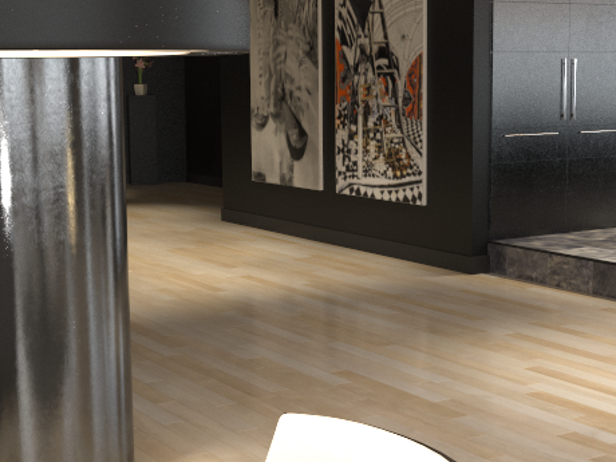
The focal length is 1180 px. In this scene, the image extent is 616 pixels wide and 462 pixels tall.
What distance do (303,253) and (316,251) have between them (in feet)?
0.56

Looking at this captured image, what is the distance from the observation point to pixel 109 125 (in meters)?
3.90

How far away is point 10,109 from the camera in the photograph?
374 cm

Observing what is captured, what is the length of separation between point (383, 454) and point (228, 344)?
427 centimetres

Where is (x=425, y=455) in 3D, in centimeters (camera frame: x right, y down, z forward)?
(18, 35, 184)

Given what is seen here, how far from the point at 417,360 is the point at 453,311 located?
1.24 meters

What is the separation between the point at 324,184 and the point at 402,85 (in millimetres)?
1397

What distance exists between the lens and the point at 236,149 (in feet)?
36.2

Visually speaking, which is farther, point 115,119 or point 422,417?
point 422,417

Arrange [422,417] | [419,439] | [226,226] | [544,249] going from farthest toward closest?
[226,226], [544,249], [422,417], [419,439]

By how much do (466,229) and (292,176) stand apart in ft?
7.58

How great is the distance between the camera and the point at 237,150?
36.1 feet

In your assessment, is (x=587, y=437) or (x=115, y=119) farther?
(x=587, y=437)

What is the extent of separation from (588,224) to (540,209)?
20.2 inches

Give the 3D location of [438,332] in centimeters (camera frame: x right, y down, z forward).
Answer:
(70, 55, 638)

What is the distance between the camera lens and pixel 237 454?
4364 millimetres

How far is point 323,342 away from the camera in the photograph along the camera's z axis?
618 centimetres

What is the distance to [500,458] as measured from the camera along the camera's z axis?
429cm

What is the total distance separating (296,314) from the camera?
6913 mm

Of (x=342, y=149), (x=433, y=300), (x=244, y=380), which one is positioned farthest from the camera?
(x=342, y=149)

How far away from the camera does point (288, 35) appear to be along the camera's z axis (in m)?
10.00

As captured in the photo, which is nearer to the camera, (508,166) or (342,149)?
(508,166)

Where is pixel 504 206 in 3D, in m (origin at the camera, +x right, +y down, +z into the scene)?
(1.37, -0.17, 8.28)
